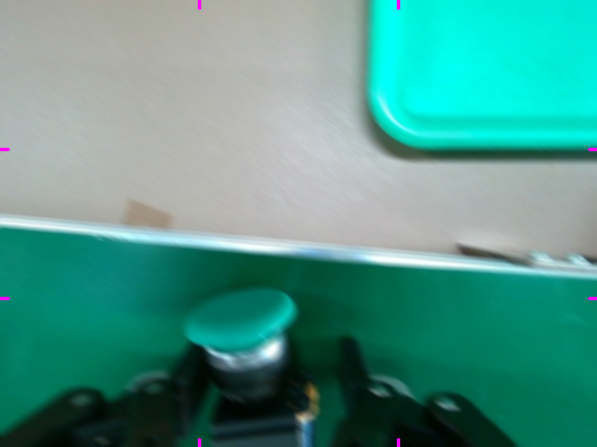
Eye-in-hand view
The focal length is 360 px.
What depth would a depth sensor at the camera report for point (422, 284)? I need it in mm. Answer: 142
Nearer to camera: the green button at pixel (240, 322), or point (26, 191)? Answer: green button at pixel (240, 322)
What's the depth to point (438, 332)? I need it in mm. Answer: 143
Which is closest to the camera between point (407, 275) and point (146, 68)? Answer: point (407, 275)
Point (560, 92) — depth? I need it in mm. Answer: 202
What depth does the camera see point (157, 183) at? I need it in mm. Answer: 221
